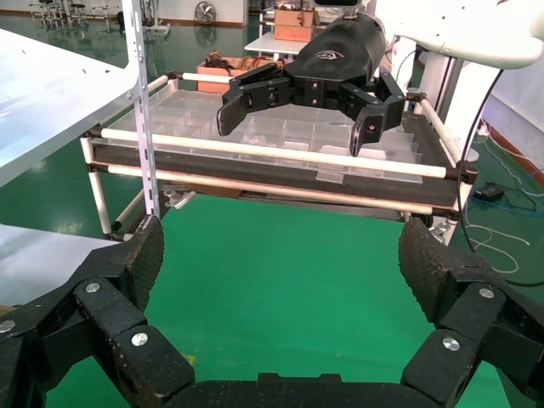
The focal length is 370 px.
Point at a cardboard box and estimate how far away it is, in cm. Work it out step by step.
Location: (296, 23)
Opposite edges: (275, 25), (314, 25)
Size in the image = 314 - 275 = 39 px
Real size ~ 37.9 cm
Distance from the camera = focal length * real size / size in the image = 370 * 37.9 / 39 = 359.6 cm
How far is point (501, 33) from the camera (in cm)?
50.9
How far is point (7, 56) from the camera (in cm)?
62.8
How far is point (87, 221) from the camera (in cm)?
210.0
